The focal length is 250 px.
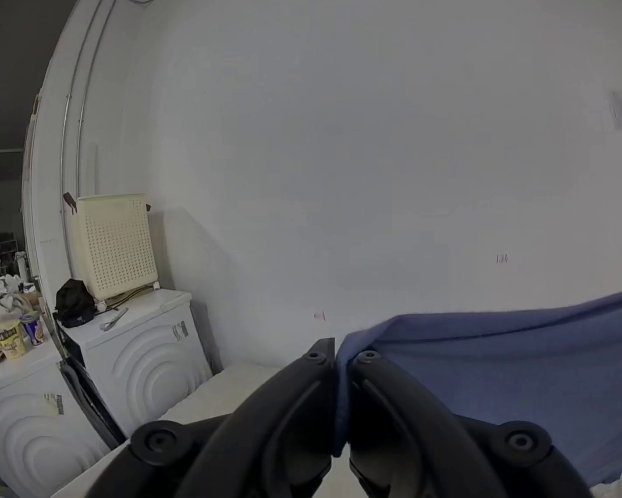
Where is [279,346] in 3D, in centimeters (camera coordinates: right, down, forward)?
(-14.3, 42.4, 103.9)

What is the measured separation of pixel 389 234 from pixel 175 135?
3.743ft

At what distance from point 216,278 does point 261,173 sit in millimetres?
536

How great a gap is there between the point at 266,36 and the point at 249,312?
3.961 ft

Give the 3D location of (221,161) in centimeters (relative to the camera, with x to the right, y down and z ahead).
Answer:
(-38.9, -36.5, 98.8)

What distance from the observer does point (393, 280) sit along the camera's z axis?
782 millimetres

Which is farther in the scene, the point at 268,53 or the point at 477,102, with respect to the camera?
the point at 268,53

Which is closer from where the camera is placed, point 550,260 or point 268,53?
point 550,260

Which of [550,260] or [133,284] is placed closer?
[550,260]

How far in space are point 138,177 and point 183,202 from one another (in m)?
0.522

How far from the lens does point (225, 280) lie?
110.0cm

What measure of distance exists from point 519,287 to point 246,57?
1.372 m

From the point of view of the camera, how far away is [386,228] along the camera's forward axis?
0.760 meters

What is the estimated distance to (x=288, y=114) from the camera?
2.700 ft

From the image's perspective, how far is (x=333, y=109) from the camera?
0.753 metres

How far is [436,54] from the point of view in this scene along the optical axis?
1.864 ft

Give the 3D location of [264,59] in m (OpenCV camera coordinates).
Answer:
(-0.213, -0.763, 0.819)

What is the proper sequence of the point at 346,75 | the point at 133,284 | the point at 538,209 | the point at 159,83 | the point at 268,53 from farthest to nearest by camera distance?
the point at 159,83 → the point at 133,284 → the point at 268,53 → the point at 346,75 → the point at 538,209

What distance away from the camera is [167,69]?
3.507 ft

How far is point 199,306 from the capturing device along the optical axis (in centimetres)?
122.7

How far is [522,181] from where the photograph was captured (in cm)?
54.7

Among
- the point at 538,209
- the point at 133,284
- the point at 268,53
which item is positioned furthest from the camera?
the point at 133,284

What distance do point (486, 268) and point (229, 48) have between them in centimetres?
138.6
